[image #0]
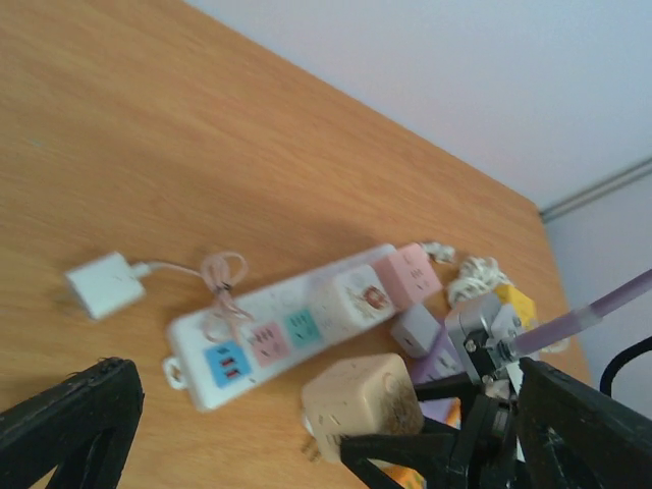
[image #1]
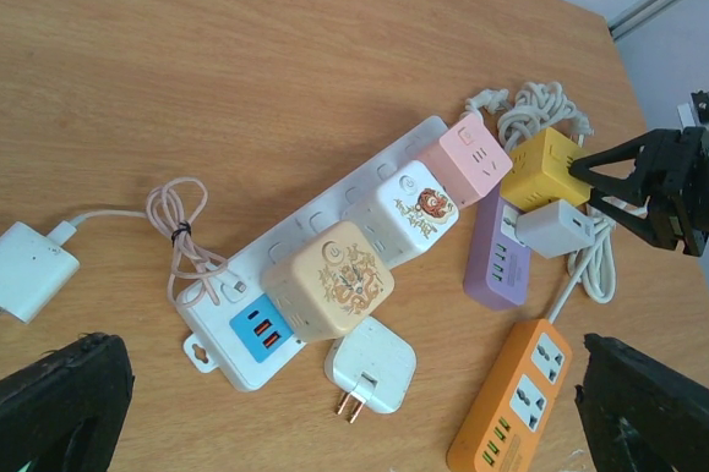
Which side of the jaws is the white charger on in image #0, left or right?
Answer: left
